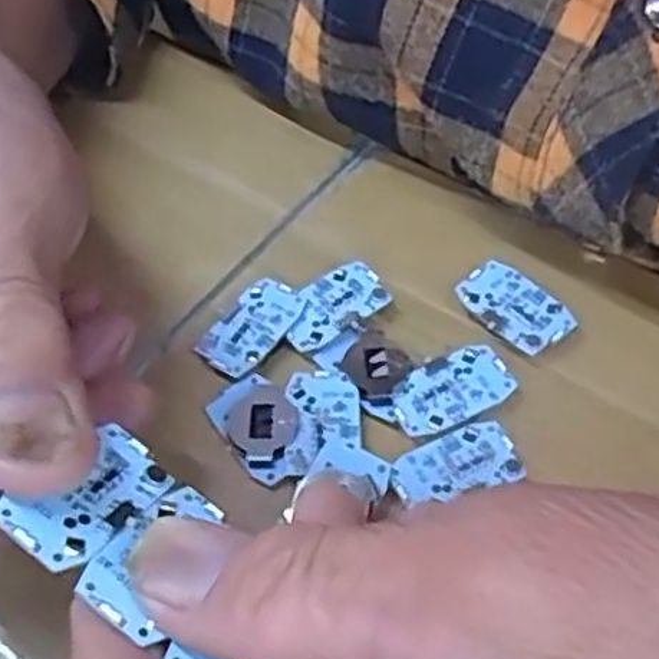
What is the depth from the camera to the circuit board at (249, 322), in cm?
23.6
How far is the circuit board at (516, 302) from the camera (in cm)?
23.7
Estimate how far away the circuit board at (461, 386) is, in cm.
22.1
